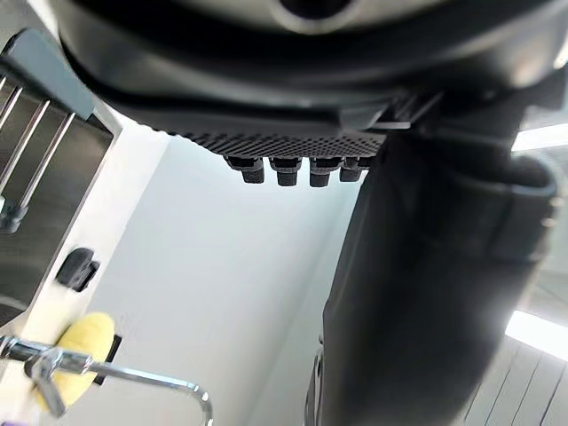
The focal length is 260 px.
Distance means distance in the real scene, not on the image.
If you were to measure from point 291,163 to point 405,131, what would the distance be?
0.09m

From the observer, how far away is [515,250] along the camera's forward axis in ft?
0.14

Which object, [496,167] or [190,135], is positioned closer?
[496,167]

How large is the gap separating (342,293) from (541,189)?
4.1 centimetres

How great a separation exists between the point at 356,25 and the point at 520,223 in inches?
1.55

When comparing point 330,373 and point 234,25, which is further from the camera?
point 330,373

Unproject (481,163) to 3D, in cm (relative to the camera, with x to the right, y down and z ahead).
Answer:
(3.0, -1.0, 4.4)

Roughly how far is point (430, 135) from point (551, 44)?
1.8 centimetres

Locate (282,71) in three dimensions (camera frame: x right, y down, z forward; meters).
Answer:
(-0.002, -0.025, 0.043)

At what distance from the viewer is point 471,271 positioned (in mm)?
46

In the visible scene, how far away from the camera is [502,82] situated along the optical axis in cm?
4.1

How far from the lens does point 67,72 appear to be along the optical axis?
27.5cm

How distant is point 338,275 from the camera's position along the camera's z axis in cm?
6.9

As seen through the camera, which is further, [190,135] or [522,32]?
[190,135]

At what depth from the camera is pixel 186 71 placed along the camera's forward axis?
44 mm

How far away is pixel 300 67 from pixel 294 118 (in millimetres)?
10

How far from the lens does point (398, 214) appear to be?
5.0 centimetres

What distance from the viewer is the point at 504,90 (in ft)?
0.14

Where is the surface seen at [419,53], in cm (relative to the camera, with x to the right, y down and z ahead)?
(1.8, -2.5, 3.9)

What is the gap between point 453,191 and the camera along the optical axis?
4.4 centimetres

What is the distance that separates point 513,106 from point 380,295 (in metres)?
0.04
